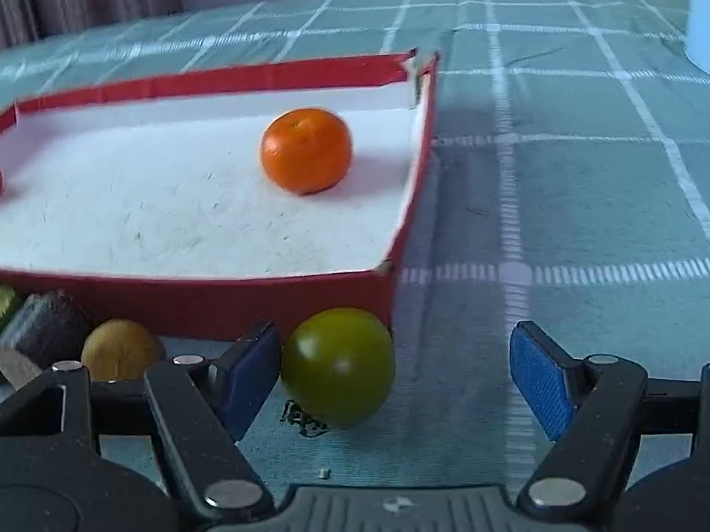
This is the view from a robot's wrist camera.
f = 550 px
[request] If you set the tomato at (338, 359) next to the orange fruit at (306, 150) on a table, which would be smaller?
[reply] the tomato
[request] Compared to the orange fruit at (306, 150), which way vertically is the tomato at (338, 359) in the image, down or up?
[reply] down
[request] Suppose the tomato at (338, 359) doesn't move. Would the orange fruit at (306, 150) have to travel farther from the camera or closer to the camera to reach it?
[reply] closer
